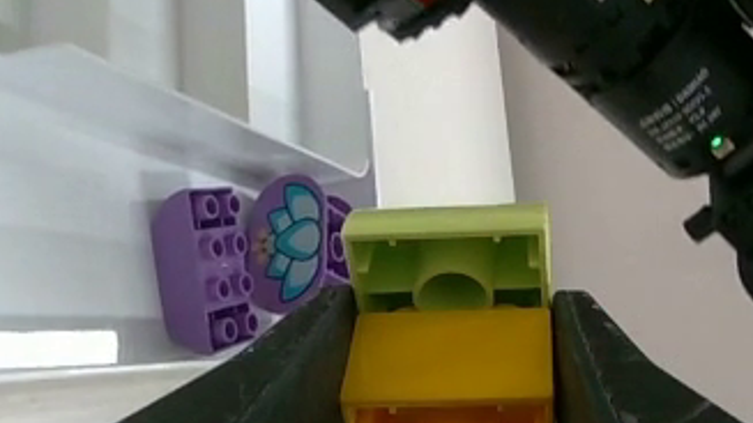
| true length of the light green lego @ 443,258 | 3.2 cm |
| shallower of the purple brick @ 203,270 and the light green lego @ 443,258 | the light green lego |
